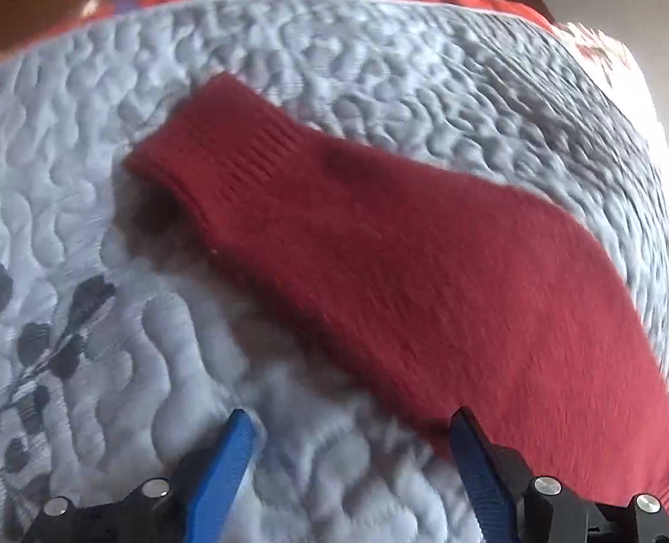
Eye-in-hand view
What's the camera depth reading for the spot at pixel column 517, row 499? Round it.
6 cm.
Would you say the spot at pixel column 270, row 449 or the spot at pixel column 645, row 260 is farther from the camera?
The spot at pixel column 645, row 260.
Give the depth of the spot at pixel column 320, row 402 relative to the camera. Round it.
11 cm.
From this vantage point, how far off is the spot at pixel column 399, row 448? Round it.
11 cm.
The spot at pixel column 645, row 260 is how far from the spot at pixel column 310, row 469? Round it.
22 cm.
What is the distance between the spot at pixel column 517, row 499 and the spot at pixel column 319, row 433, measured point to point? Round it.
6 cm.
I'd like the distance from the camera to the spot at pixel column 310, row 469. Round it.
10 cm.
